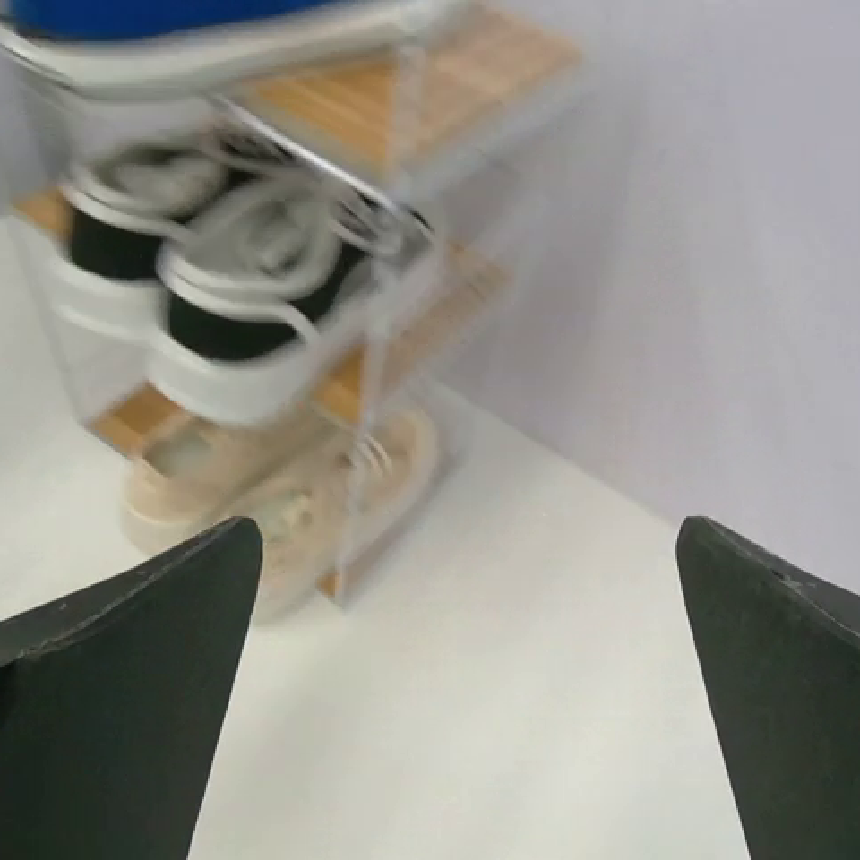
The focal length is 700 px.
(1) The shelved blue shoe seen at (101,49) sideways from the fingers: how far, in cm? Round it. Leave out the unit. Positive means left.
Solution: +14
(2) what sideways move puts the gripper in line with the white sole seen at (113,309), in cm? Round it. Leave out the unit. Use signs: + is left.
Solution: +20
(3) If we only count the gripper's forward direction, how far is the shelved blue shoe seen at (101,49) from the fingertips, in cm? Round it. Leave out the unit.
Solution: 19
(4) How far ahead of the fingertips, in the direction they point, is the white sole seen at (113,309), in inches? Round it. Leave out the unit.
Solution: 8
